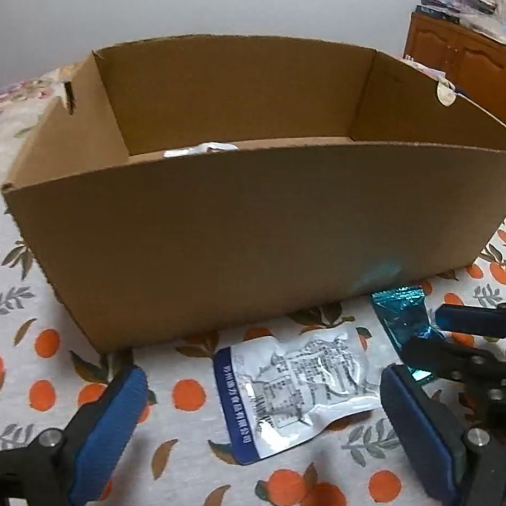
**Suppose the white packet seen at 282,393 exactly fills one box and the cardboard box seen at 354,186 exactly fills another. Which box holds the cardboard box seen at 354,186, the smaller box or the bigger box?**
the bigger box

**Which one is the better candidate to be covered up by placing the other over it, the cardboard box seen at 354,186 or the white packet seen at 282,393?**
the white packet

